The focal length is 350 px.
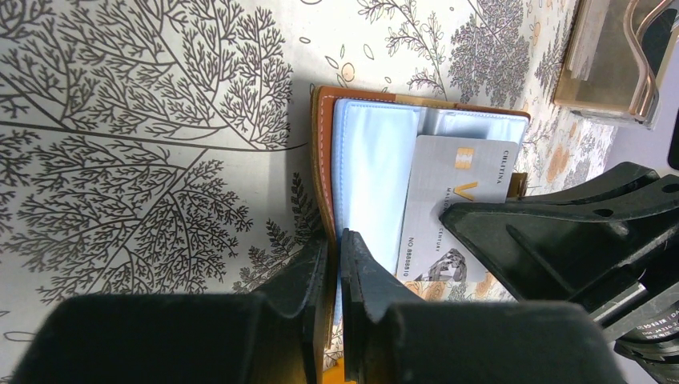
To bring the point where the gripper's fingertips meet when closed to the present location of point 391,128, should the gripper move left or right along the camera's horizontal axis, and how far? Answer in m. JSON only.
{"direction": "right", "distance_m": 0.023}

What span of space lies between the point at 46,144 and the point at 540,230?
0.206 metres

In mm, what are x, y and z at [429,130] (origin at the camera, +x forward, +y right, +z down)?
(162, 42, -31)

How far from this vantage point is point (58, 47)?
3.02 inches

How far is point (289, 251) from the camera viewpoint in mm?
144

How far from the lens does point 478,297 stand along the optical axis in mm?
338

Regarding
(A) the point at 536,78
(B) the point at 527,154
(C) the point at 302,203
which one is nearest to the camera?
(C) the point at 302,203

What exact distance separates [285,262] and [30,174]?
8.7cm

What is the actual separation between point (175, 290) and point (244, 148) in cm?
5.2

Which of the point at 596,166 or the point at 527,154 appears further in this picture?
the point at 596,166

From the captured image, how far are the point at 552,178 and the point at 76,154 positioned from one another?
0.458 m

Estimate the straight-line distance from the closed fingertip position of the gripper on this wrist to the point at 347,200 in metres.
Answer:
0.019

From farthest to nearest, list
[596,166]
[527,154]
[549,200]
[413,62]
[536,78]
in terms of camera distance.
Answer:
[596,166] → [527,154] → [536,78] → [549,200] → [413,62]

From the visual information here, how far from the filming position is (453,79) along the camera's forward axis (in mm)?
195

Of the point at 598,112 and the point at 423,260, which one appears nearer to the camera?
the point at 423,260

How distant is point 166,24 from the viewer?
0.295 feet

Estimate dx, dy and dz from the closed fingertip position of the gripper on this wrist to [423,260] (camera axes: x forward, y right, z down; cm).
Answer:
(4.6, 4.9, 1.8)

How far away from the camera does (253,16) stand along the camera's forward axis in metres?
0.106

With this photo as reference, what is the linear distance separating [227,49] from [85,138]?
46mm

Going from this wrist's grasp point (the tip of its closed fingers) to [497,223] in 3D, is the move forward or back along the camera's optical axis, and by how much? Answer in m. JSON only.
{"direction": "forward", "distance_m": 0.035}

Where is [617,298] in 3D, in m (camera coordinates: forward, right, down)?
(0.167, 0.136, 0.051)

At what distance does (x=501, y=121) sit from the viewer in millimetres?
174

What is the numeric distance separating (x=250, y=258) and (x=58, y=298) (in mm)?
57

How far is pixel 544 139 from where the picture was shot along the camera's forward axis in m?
0.346

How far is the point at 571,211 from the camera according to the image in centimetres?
17.7

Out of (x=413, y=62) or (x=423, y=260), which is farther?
(x=423, y=260)

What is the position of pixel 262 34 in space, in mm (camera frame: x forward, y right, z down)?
(109, -25, -51)
